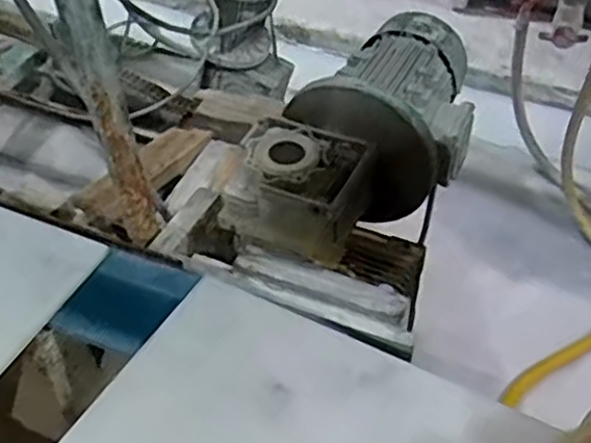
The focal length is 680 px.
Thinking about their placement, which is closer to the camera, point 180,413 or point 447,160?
point 180,413

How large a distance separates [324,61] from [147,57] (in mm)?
601

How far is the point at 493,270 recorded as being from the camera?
1.69m

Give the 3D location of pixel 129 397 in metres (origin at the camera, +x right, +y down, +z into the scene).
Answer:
(-0.150, 0.159, 0.626)

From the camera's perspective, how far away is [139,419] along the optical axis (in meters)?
0.61

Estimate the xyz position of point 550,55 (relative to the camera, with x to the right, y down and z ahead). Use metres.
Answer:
(0.805, -0.523, 2.124)

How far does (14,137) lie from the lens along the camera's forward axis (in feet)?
6.84

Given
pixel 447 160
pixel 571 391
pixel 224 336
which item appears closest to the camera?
pixel 224 336

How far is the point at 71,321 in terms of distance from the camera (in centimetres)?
69.2

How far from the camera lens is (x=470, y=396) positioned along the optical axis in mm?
591

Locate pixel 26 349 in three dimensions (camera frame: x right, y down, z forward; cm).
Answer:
(-26.6, 12.7, 69.0)

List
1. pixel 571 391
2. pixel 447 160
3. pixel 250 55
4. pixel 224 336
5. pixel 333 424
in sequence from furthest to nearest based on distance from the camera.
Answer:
1. pixel 250 55
2. pixel 571 391
3. pixel 447 160
4. pixel 224 336
5. pixel 333 424

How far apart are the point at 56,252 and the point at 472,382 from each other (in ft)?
3.39

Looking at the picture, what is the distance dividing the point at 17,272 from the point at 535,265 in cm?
131.2

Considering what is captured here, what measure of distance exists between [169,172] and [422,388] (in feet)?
2.11

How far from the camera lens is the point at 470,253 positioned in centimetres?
171.0

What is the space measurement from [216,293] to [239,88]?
1.07m

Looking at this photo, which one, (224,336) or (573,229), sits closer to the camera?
(224,336)

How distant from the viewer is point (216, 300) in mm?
681

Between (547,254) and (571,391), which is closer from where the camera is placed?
(571,391)

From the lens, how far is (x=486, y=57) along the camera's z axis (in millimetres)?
2207

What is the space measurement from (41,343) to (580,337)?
1.31 m

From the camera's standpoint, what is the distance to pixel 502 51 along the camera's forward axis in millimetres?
2195
